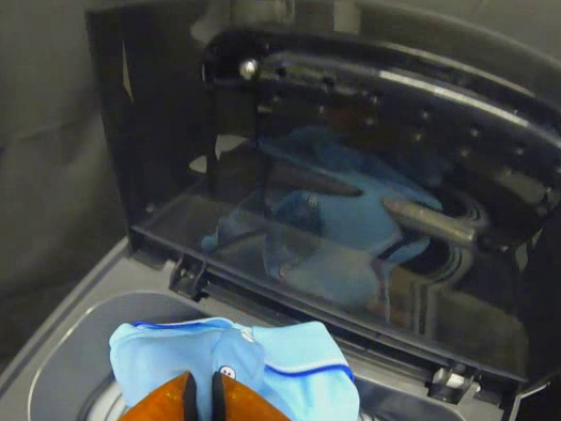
Operator: I'd like the distance from the camera to point <66, 130>.
Robot: It's about 54.7 cm away.
Operator: Work out how far point <196, 66> is from the camera's viewpoint.
Robot: Maybe 16.6 cm.
Operator: i need the depth for point <389, 385>
Robot: I'd estimate 20.6 cm.
